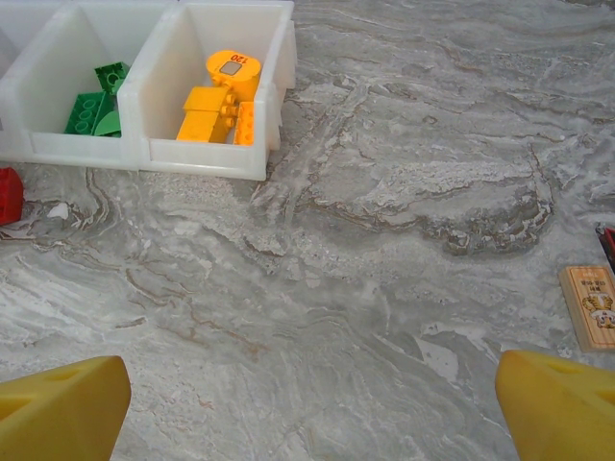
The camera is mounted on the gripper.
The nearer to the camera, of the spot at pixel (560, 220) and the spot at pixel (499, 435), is the spot at pixel (499, 435).
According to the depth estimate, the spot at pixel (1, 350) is 295 mm from the camera.
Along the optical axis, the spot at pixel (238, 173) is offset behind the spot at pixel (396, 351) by 64 mm.
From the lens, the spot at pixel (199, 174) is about 356 mm away.
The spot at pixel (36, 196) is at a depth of 370 mm.
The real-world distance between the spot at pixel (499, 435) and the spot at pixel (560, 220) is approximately 181 mm.
